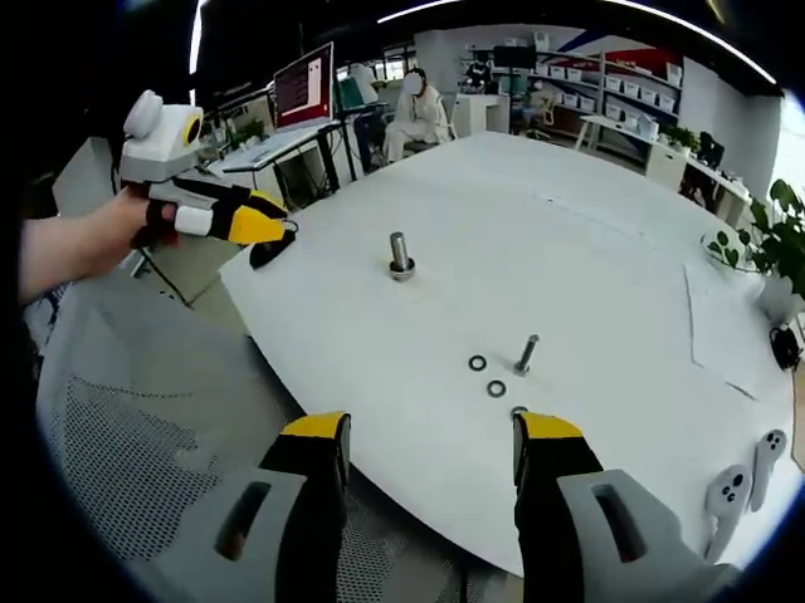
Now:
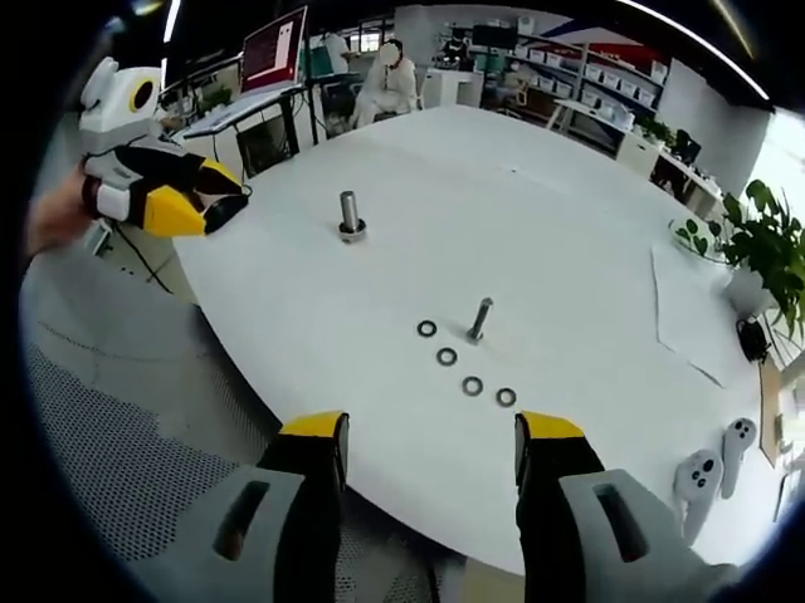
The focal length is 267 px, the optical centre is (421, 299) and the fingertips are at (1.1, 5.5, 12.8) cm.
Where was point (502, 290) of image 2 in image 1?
[544, 322]
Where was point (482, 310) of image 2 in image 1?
[529, 346]
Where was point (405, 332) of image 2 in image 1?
[456, 366]
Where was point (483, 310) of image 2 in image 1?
[530, 346]
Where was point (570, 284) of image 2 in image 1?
[608, 312]
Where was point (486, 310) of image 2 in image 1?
[532, 346]
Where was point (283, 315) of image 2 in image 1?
[338, 349]
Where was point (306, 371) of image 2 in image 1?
[360, 401]
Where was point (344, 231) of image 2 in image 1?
[393, 270]
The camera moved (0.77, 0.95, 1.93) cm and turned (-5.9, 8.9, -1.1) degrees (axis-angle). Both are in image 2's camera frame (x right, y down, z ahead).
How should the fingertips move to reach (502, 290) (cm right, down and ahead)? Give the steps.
Same point in image 1: (544, 322)
Lens distortion: small
Corrected for the turn = (544, 322) rotated by (5.9, -8.9, 1.1) degrees = (496, 296)
Disparity in x = 496 - 502 = -6 px, too small to triangulate
Depth ~ 29.4 cm
Right of the camera ~ 9.3 cm
Down from the camera ~ -1.0 cm
Offset = (right, down, depth) - fingertips = (9.3, -1.0, 29.4) - (1.1, 5.5, 12.8) = (8.2, -6.5, 16.6) cm
Between the fingers? no
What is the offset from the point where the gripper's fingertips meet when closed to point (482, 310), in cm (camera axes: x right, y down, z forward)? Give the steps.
Same point in image 1: (529, 346)
Lens distortion: small
Corrected for the turn = (529, 346) rotated by (5.9, -8.9, 1.1) degrees = (482, 318)
Disparity in y = 318 - 310 = 8 px, too small to triangulate
Depth ~ 21.7 cm
Right of the camera = (x - centre x) * depth / focal length = (482 - 421) * 21.7 / 267 = 5.0 cm
Down from the camera = (y - centre y) * depth / focal length = (310 - 299) * 21.7 / 267 = 0.9 cm
Offset = (right, down, depth) - fingertips = (5.0, 0.9, 21.7) - (1.1, 5.5, 12.8) = (3.9, -4.6, 8.9) cm
Between the fingers? no
